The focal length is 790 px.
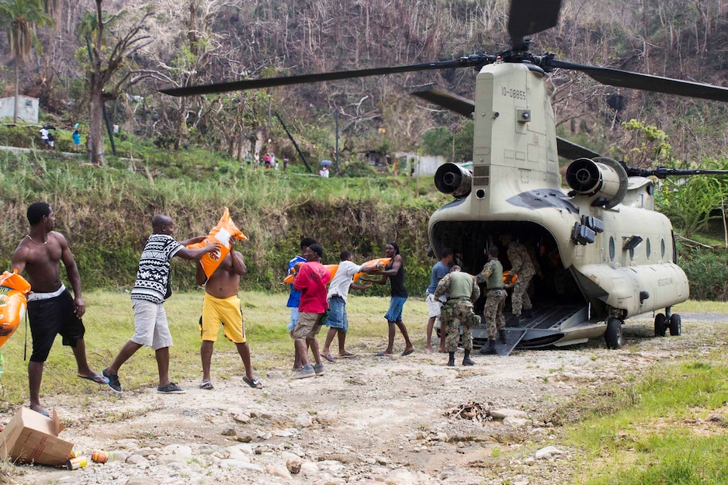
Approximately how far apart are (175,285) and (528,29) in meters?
11.3

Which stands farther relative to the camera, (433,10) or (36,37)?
(433,10)

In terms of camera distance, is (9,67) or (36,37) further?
(9,67)

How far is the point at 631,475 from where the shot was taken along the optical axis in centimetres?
486

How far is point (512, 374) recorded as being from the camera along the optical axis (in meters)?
9.80

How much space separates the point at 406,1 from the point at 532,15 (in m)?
48.0

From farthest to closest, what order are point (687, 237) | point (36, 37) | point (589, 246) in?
point (36, 37)
point (687, 237)
point (589, 246)

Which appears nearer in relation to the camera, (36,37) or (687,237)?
(687,237)

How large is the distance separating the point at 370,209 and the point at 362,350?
32.3ft

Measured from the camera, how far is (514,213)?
37.4 feet

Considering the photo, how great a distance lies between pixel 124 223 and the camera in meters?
18.4

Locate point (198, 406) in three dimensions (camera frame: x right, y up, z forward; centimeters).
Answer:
(-157, -155, 748)

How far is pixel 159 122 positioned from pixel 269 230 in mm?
17020

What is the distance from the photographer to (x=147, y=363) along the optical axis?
10129 mm

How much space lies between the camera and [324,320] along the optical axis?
37.1ft

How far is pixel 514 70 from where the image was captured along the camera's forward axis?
11733mm

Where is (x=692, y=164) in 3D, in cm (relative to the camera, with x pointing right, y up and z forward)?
(1367, 325, 3315)

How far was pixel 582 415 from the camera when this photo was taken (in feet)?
24.2

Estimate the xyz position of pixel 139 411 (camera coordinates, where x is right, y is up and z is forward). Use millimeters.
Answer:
(-2059, -1552, 7234)

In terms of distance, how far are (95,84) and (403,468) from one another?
69.0 feet

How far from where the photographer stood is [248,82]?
9.22 meters

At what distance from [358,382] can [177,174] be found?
16.2 m

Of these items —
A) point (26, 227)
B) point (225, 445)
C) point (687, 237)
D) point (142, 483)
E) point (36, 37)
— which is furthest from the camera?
point (36, 37)
